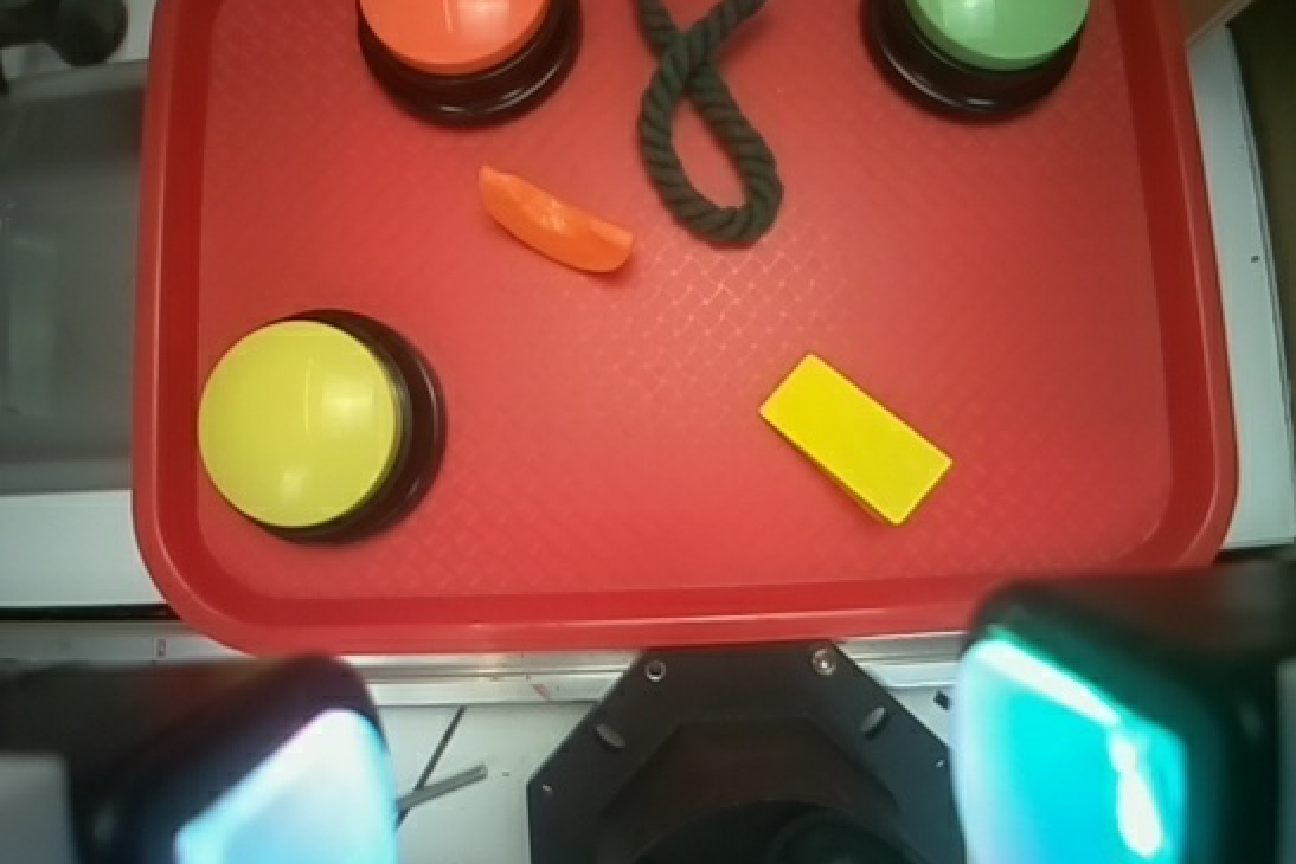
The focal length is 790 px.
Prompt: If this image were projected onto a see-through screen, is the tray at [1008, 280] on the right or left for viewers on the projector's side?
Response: right

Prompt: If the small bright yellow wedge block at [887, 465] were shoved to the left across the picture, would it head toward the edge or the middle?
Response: the middle

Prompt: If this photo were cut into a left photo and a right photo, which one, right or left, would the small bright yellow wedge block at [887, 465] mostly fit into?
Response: right

